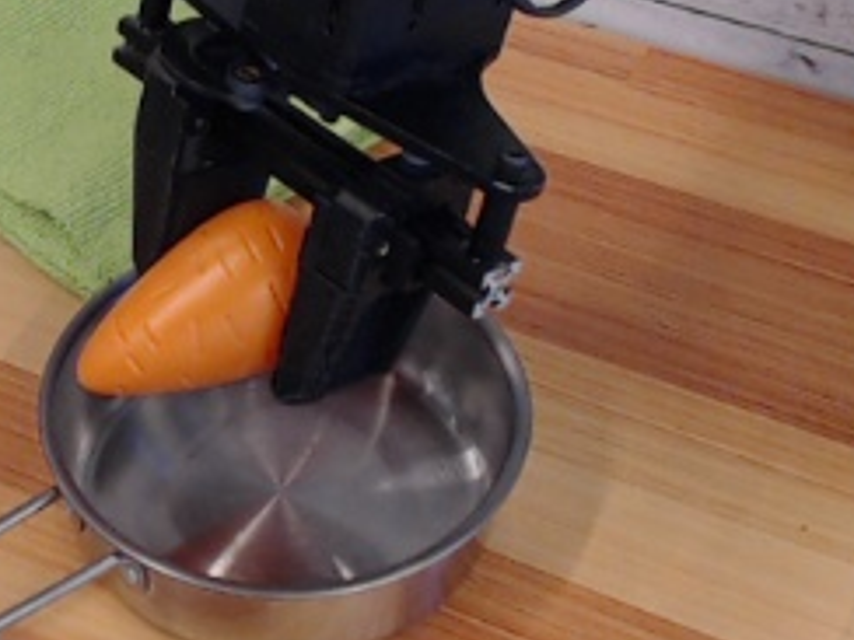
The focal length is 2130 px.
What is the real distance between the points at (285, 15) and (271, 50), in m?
0.007
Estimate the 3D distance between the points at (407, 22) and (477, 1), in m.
0.019
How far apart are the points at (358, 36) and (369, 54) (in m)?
0.006
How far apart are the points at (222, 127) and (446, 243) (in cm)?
5.9
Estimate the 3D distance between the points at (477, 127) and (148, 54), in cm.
7.9
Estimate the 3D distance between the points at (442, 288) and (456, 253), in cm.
0.8
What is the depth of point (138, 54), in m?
0.428
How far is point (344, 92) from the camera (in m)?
0.379
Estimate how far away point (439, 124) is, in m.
0.375
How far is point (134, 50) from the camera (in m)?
0.429
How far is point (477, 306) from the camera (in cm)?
37.9
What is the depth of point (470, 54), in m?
0.400
